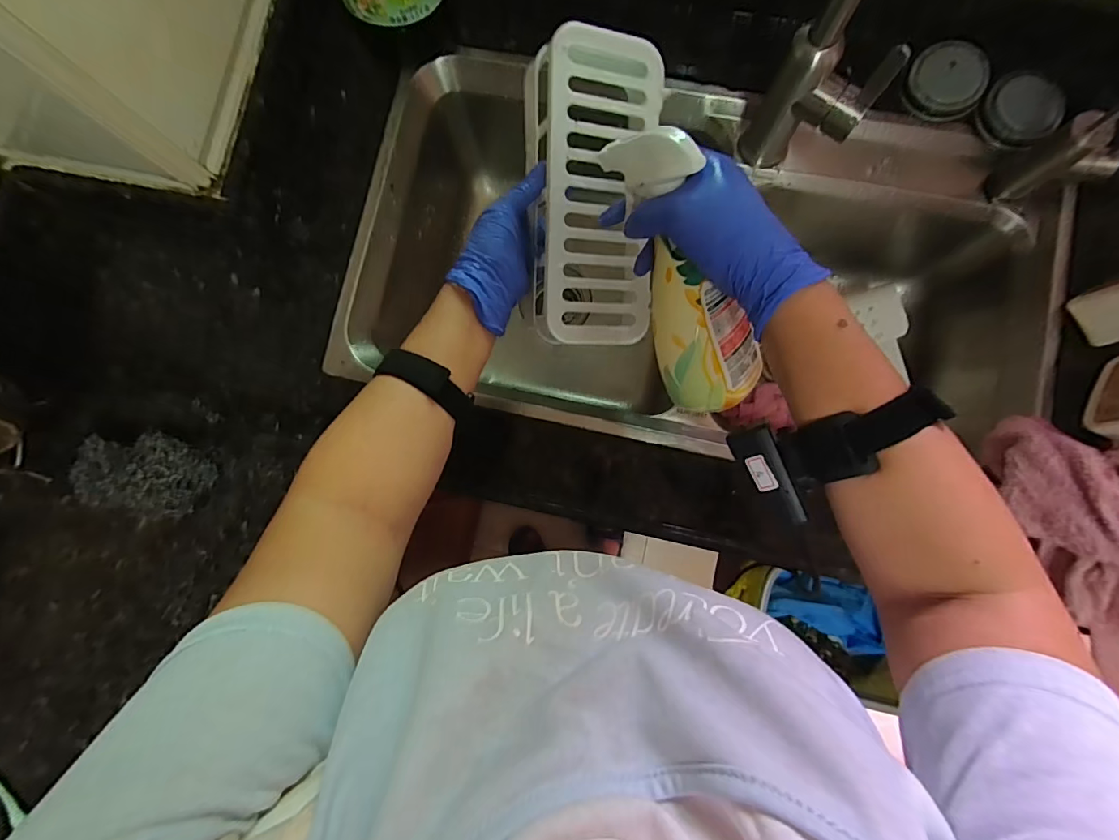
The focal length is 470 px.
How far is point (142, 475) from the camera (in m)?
0.46
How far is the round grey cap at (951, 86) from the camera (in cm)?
51.7
